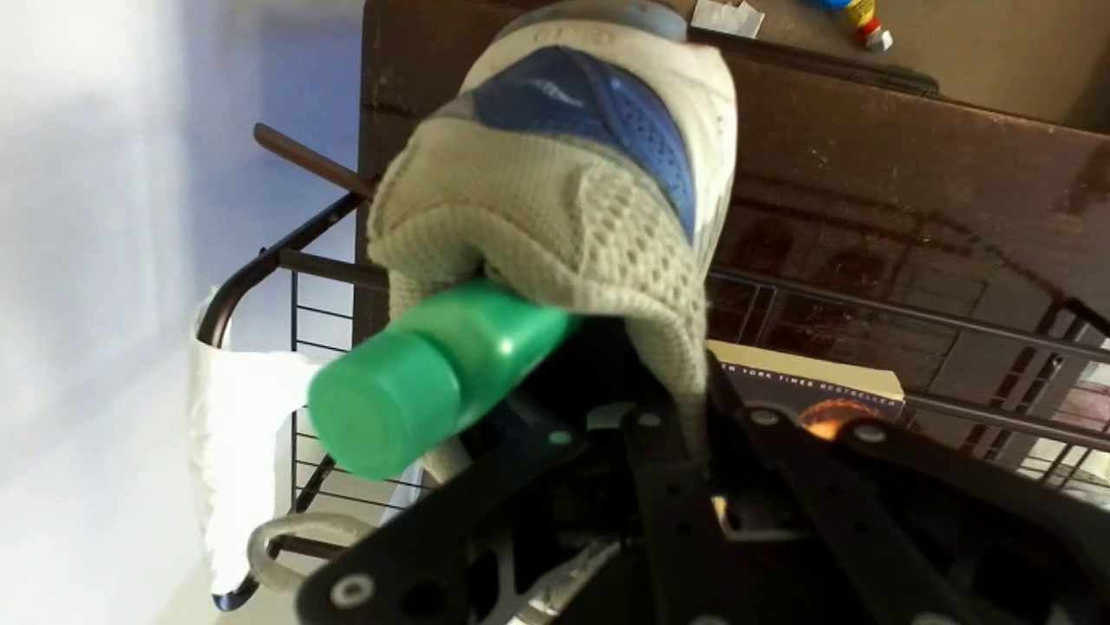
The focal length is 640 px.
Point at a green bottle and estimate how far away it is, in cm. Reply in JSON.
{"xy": [414, 384], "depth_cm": 10.5}
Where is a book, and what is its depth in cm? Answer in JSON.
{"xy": [826, 393], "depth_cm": 42.0}
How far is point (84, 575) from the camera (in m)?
0.834
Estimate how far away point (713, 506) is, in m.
0.094
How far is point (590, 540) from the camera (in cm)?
12.5
